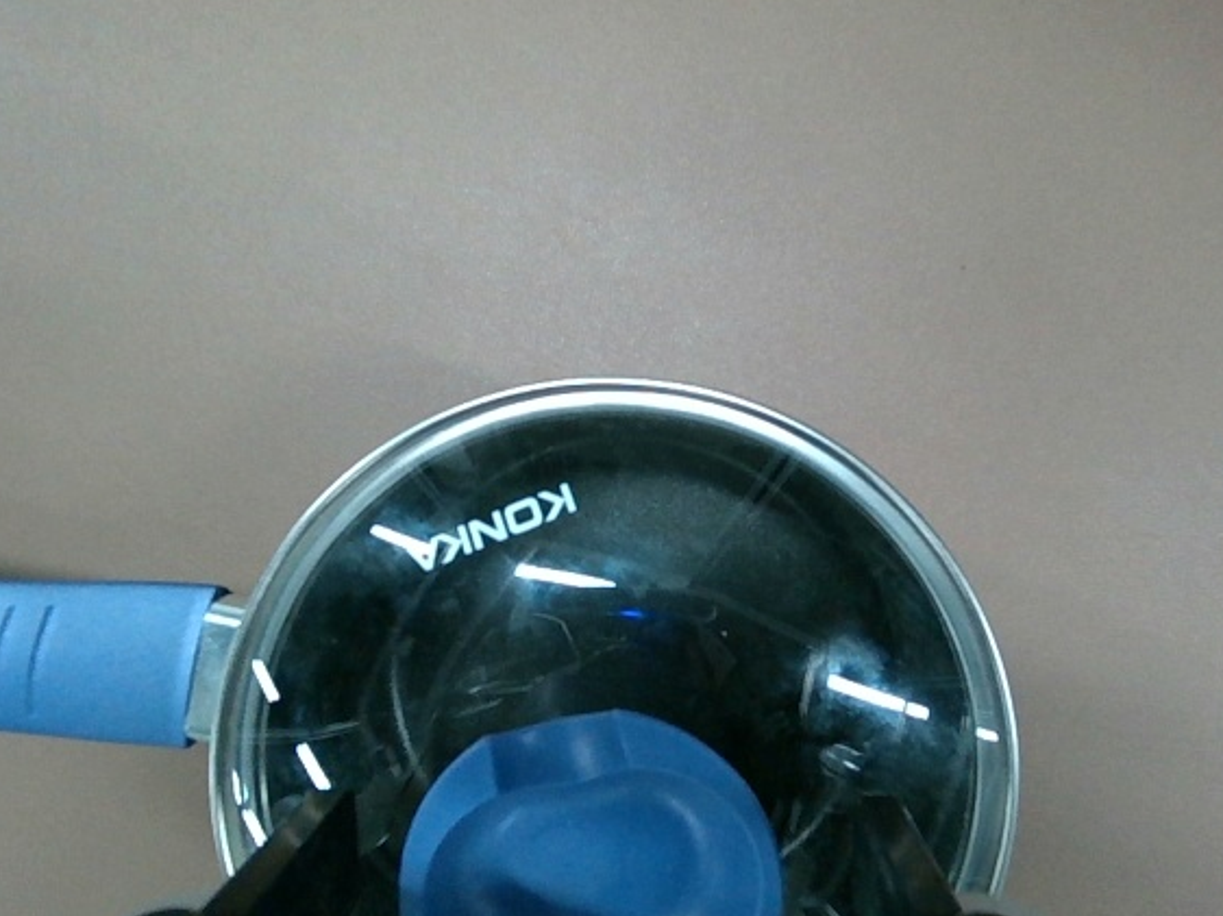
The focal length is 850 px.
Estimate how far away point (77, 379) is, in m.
0.267
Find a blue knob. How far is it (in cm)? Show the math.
Position in the image: (590, 862)
Opposite edges: (403, 857), (777, 857)
Size in pixels = 777 − 403 = 374 px
Physical size ≈ 6.0 cm
Distance = focal length × physical size / size in pixels = 850 × 6.0 / 374 = 13.6 cm
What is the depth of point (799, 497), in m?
0.179
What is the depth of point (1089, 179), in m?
0.258
